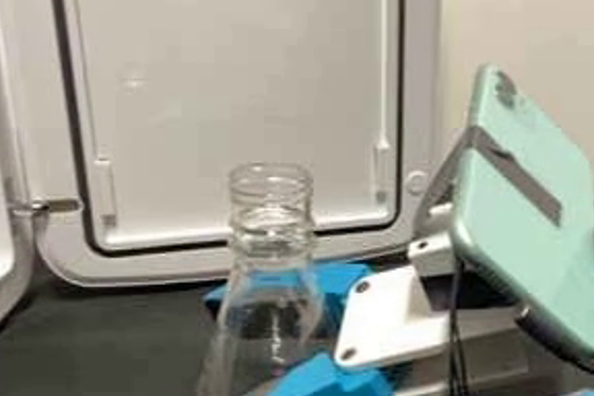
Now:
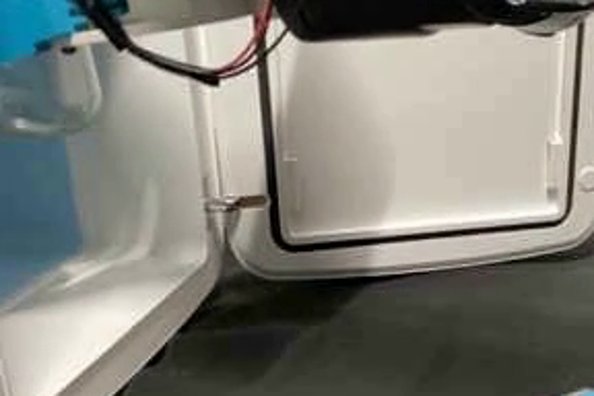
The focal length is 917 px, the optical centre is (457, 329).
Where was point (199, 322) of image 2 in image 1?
[4, 333]
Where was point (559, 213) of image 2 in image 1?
[389, 216]
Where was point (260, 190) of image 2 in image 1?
[71, 194]
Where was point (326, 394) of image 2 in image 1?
out of view
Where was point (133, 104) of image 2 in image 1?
out of view
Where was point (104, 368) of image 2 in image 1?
out of view
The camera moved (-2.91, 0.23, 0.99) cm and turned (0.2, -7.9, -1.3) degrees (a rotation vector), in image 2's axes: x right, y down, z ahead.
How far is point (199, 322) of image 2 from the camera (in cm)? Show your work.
Match in image 1: (4, 333)
Lens distortion: too large to triangulate
Estimated depth ≈ 57.1 cm
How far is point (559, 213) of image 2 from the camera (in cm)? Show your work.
Match in image 1: (389, 216)
Lens distortion: small
Without the rotation = (389, 216) rotated by (-0.2, 7.9, 1.3) degrees = (518, 219)
Shift in x = 518 − 559 = -41 px
Pixels from centre = 518 − 457 = 61 px
Depth = (focal length × move right − pixels from centre × move ahead) / shift = (917 × (-2.91) − 61 × 0.99) / (-41) = (-2668.47 − 60.39) / (-41) = -2728.86 / (-41) = 66.6 cm
